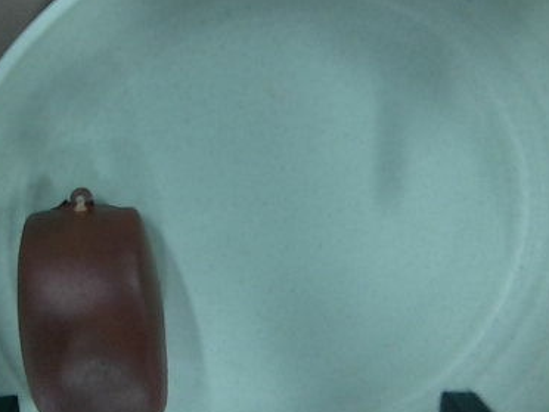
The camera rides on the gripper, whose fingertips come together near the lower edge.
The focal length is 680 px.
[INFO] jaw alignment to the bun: left by 0.033 m, then up by 0.018 m
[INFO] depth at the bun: 0.169 m
